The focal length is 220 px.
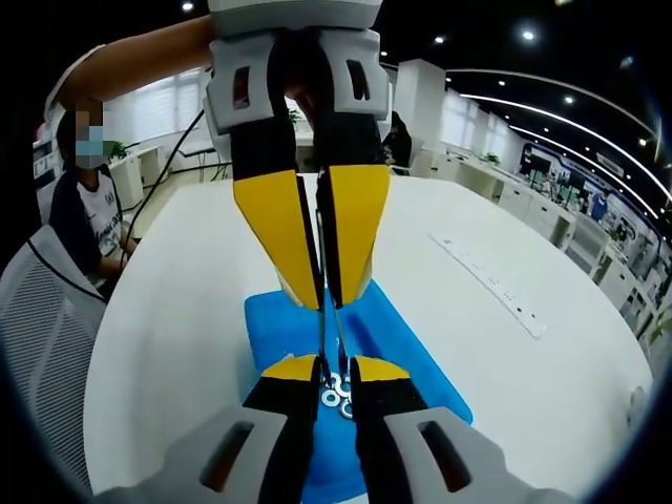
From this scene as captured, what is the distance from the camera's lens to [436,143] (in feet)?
12.61

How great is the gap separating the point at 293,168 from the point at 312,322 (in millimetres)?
179

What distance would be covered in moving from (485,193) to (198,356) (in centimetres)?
383.4

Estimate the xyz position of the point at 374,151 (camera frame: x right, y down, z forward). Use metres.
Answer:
(0.012, -0.036, 0.069)

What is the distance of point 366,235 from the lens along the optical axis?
0.07 metres

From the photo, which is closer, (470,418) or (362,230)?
(362,230)

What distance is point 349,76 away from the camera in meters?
0.07

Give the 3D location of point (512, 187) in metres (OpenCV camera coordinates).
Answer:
(1.919, -0.769, 1.804)

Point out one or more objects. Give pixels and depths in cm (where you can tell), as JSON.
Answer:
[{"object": "blue container", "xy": [275, 314], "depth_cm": 19.0}, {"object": "thin tweezers", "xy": [322, 320]}, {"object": "washers", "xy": [338, 397], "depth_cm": 15.6}]

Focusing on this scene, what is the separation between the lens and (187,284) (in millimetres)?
242

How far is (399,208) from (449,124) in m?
5.03

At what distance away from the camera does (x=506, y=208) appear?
6.268 feet

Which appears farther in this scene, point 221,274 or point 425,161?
point 425,161

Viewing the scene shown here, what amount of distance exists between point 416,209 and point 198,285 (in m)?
0.50

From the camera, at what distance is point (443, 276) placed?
0.31 m

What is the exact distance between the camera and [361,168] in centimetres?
6.8

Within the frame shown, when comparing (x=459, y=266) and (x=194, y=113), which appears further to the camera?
(x=194, y=113)

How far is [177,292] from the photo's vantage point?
227mm
